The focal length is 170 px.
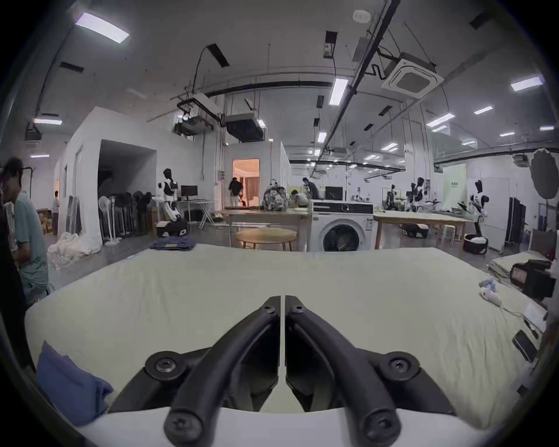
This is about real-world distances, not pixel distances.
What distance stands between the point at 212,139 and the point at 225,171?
4.655 feet

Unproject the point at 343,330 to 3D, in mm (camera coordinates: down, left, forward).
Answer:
(275, -164, 350)

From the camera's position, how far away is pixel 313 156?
8436 millimetres

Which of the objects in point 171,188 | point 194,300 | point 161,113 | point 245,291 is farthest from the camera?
point 161,113

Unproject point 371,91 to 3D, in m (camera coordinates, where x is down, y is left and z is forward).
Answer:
(-5.182, -3.613, 4.459)

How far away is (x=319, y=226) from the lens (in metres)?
1.457

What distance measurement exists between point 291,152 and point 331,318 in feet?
30.577

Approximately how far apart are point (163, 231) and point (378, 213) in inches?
155.15

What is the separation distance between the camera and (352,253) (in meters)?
0.933

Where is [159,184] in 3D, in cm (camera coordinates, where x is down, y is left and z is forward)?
(-85.7, 262.7, 294.0)

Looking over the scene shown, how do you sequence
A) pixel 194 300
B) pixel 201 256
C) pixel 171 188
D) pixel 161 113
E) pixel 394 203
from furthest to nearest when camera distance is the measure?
pixel 394 203
pixel 161 113
pixel 171 188
pixel 201 256
pixel 194 300

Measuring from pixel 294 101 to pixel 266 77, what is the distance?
2374 mm

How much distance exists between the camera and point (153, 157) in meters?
3.738

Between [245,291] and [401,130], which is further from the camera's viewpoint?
[401,130]

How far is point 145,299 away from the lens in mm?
384

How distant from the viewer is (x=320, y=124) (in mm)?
7847

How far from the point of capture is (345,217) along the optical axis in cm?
140.7

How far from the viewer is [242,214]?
5.209 feet

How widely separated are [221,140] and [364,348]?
718.4 cm

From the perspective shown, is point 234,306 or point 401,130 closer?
point 234,306

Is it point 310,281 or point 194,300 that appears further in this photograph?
point 310,281

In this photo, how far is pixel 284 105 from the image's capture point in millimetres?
6476

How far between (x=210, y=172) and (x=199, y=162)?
2.158ft
